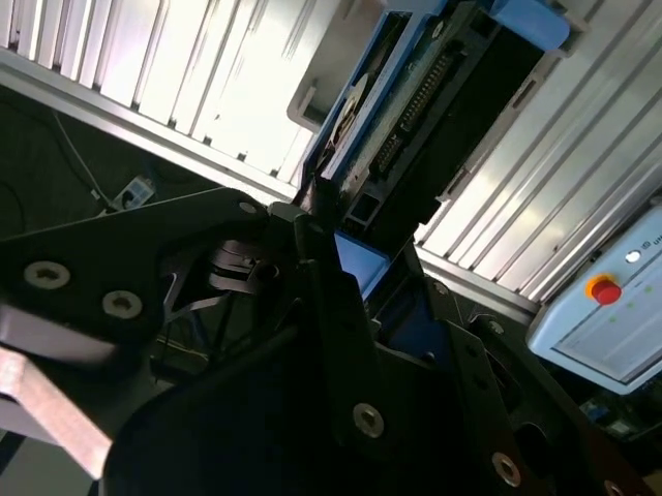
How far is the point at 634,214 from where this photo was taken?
1.593 ft

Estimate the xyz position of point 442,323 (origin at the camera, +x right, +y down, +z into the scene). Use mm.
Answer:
(28, 19, 102)

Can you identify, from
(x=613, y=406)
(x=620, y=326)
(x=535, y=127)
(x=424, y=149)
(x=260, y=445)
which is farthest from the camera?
(x=613, y=406)

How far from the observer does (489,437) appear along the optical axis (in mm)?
72

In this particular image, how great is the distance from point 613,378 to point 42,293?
0.727 m

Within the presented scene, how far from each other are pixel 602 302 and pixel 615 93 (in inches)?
9.35

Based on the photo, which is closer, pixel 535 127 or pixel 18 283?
pixel 18 283

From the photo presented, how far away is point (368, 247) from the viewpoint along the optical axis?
12.2 cm

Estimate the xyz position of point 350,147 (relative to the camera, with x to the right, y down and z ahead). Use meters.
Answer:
(0.007, -0.034, 0.143)

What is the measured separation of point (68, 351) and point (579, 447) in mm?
98

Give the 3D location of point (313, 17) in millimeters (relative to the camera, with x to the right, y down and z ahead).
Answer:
(-14, -218, 387)

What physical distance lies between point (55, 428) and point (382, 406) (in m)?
0.052

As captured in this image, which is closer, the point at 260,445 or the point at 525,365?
the point at 260,445

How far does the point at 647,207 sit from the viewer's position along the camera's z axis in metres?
0.471

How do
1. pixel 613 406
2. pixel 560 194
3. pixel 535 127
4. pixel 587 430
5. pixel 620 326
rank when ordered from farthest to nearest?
1. pixel 613 406
2. pixel 620 326
3. pixel 560 194
4. pixel 535 127
5. pixel 587 430

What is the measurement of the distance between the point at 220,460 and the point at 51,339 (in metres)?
0.031

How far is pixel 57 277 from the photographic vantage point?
66 mm

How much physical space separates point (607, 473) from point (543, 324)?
0.509 m

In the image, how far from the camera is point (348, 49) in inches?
15.46

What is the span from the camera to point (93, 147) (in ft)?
4.218

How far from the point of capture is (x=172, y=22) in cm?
38.9

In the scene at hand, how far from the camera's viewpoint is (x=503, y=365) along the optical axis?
0.353 ft
